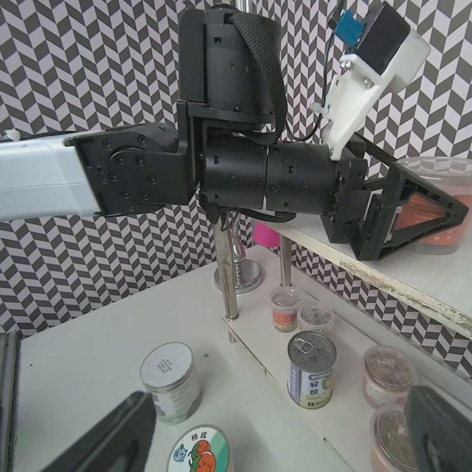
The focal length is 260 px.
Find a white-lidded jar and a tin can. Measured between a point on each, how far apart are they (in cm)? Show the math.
White-lidded jar: at (389, 376), depth ≈ 38.5 cm
Tin can: at (311, 349), depth ≈ 40.5 cm
Gap across the image ≈ 11.4 cm
Depth gap = 40.5 − 38.5 = 2.0 cm
Distance = √(gap across the image² + depth gap²) = √(11.4² + 2.0²) = 11.6 cm
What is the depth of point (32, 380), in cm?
52.7
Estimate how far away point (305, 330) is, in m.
0.43
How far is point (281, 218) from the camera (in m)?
0.26
